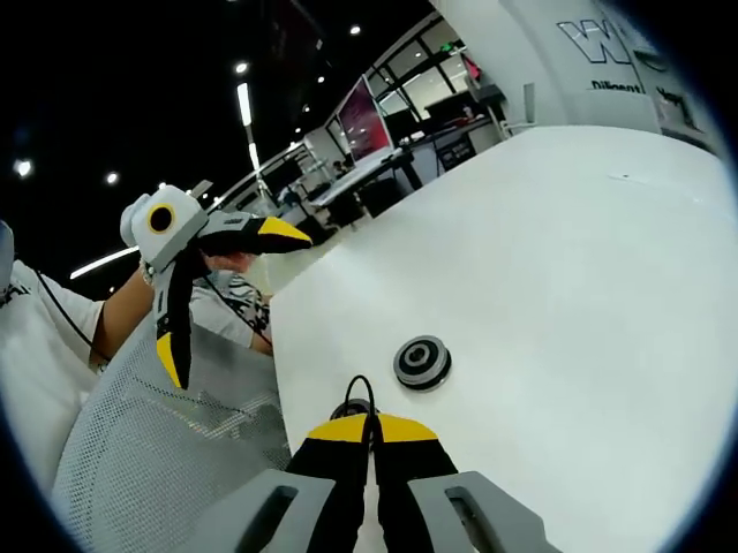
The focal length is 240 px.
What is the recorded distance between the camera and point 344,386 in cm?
21.6

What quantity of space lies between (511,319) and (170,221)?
1.012 feet

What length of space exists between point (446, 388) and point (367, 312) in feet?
0.475

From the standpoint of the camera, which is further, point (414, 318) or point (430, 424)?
point (414, 318)

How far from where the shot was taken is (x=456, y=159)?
1719mm

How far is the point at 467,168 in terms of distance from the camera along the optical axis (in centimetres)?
53.5

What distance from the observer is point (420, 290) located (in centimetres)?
26.6

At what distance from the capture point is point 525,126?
1309 mm

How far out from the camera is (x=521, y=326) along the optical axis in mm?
164

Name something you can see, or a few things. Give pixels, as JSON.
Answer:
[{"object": "thin black rubber ring", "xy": [361, 389]}]

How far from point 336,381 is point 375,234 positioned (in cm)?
32.0

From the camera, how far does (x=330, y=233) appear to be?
323.8 cm

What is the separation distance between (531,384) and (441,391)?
6.6 cm

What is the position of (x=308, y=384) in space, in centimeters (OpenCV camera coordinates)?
(-6.7, 9.7, 24.1)

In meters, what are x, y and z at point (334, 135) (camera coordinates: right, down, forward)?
(-0.704, -3.020, 3.933)

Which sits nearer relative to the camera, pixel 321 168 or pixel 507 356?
pixel 507 356

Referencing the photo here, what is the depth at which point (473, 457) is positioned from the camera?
11.5cm

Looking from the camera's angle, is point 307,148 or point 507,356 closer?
point 507,356
